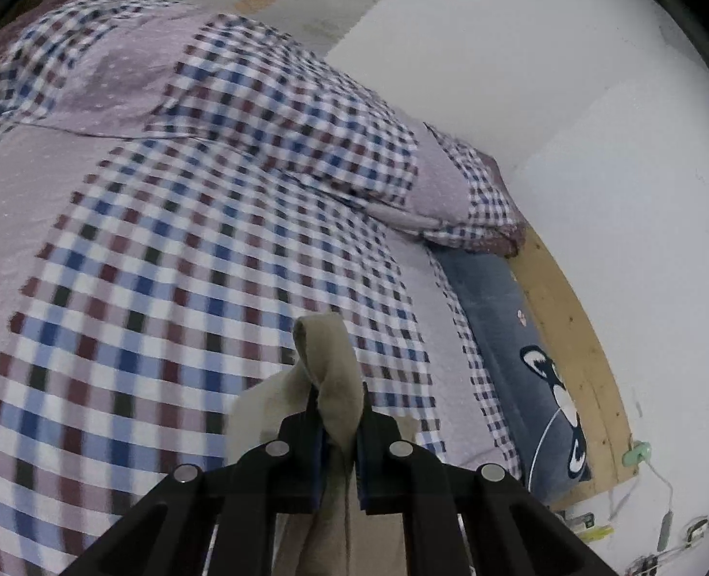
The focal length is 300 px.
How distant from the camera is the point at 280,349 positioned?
14.82 inches

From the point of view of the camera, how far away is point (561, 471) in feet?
1.81

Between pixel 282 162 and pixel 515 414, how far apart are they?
2.979 ft

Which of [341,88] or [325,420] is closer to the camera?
[325,420]

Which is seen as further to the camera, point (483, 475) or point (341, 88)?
point (341, 88)

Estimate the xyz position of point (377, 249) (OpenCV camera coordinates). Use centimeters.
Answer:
(5.8, -10.0, 76.7)

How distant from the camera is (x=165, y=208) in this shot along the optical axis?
0.36 m

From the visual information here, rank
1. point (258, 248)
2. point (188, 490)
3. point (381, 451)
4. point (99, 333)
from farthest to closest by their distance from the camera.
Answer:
point (258, 248) > point (99, 333) > point (381, 451) > point (188, 490)

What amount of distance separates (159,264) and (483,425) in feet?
2.60

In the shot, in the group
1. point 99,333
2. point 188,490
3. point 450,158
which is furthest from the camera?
point 450,158

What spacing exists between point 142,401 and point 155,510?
9.61 inches

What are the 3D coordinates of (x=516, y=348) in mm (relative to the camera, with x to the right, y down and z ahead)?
(520, 182, 836)

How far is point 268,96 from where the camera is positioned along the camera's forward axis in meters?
0.49

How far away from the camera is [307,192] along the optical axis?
665mm

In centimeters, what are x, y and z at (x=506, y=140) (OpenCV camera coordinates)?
(75.5, -74.1, 120.1)

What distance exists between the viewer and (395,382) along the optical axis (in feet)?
1.68

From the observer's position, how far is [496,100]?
1029 mm

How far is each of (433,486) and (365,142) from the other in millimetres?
713

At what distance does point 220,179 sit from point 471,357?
80.3 centimetres

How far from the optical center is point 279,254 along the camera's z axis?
490mm

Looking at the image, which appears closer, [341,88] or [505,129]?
[341,88]

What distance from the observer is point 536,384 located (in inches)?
29.03

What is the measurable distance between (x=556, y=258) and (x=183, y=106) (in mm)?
1386
